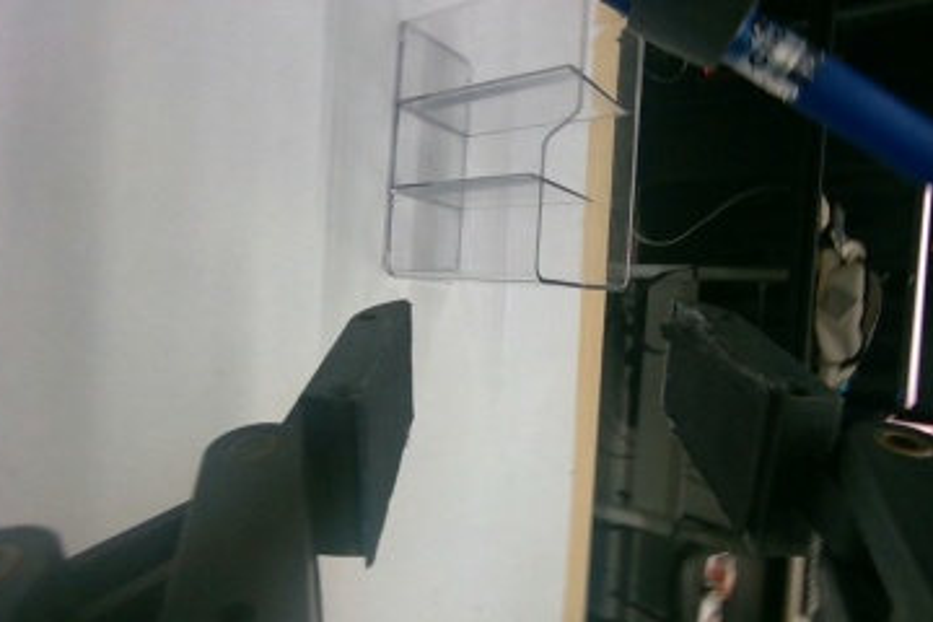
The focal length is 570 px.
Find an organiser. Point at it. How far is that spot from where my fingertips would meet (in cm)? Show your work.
Where the fingertips would meet: at (533, 343), depth ≈ 11.2 cm
Organiser: at (511, 211), depth ≈ 23.3 cm
Forward = object depth - fingertip depth = 23.3 - 11.2 = 12.1 cm
Right of the fingertips ≈ 0.1 cm
Down from the fingertips ≈ -4.7 cm
Distance = √(forward² + right² + down²) = √(12.1² + 0.1² + (-4.7)²) = 13.0 cm
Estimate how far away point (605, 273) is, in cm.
26.6
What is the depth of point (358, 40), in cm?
25.6
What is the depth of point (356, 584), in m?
0.269
